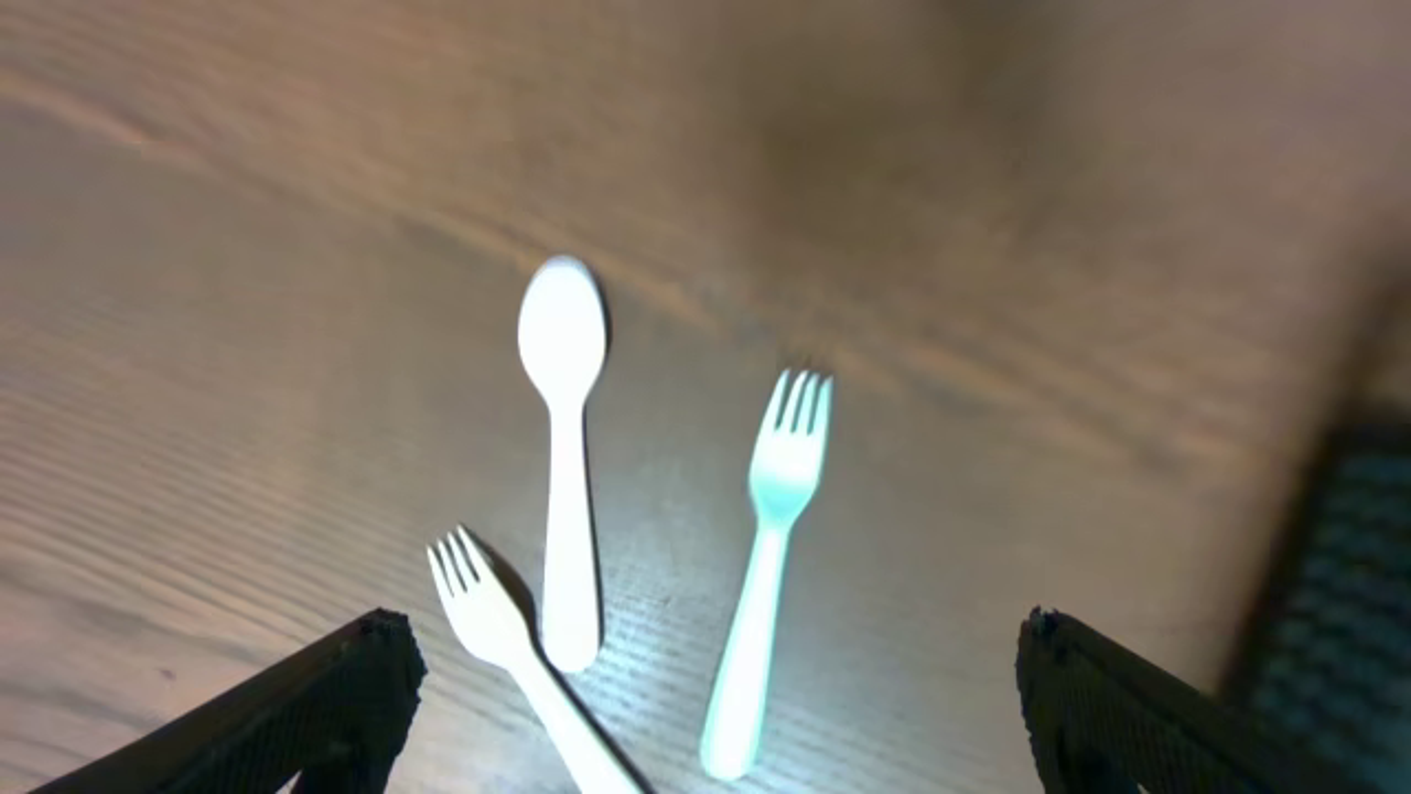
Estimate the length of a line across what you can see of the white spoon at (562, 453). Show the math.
True size ≈ 16.3 cm
Opposite edges: (562, 256), (562, 669)
Apparent size = 669 - 256 = 413 px
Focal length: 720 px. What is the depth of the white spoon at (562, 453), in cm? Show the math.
Distance from the camera = focal length * true size / apparent size = 720 * 16.3 / 413 = 28.4 cm
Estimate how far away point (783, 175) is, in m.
0.274
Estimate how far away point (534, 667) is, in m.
0.285
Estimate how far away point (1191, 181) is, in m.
0.263
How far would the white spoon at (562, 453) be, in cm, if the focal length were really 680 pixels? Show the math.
Distance from the camera = focal length * true size / apparent size = 680 * 16.3 / 413 = 26.8 cm
